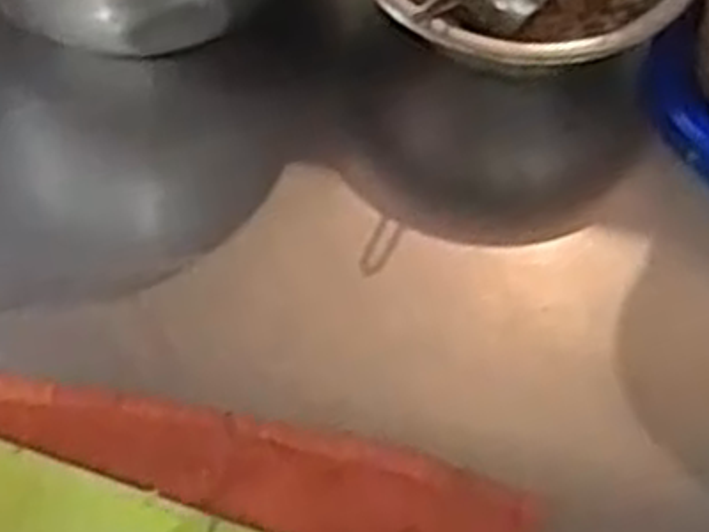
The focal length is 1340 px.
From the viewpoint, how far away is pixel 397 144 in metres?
0.686

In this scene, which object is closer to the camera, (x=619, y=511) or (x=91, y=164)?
(x=619, y=511)

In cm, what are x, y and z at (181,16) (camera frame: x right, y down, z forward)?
(-7.8, -11.2, 59.6)

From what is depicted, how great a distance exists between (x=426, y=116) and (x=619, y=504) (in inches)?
8.90

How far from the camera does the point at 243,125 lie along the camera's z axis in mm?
684

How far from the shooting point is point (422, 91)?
2.239 ft

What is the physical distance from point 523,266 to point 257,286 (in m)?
0.120

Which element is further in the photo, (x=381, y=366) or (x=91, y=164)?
(x=91, y=164)

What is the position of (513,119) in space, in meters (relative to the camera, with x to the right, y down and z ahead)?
(0.081, -0.075, 0.680)

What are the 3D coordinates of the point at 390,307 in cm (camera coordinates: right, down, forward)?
(1.6, 1.8, 60.4)

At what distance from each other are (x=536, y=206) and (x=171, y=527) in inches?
10.14

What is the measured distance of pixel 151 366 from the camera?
0.592 m

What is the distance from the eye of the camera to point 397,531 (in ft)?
1.770

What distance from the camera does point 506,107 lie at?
2.233 feet

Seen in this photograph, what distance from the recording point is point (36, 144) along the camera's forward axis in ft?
2.169

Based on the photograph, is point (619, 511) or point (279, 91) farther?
point (279, 91)

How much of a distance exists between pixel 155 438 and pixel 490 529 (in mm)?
142

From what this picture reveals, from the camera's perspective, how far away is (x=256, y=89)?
2.246 feet

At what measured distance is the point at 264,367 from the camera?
0.594m

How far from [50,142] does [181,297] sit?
0.121 meters

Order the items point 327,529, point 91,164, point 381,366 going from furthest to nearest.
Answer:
point 91,164 > point 381,366 > point 327,529

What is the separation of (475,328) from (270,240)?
0.101 meters

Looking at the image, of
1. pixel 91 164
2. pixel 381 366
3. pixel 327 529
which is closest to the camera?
pixel 327 529
